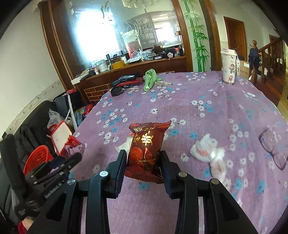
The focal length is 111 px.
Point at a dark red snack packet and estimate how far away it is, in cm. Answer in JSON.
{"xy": [146, 148], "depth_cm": 10.6}
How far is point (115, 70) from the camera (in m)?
0.81
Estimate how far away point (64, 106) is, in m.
0.98
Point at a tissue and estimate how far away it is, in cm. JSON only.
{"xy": [208, 151], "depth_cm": 17.4}
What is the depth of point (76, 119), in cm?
93.5
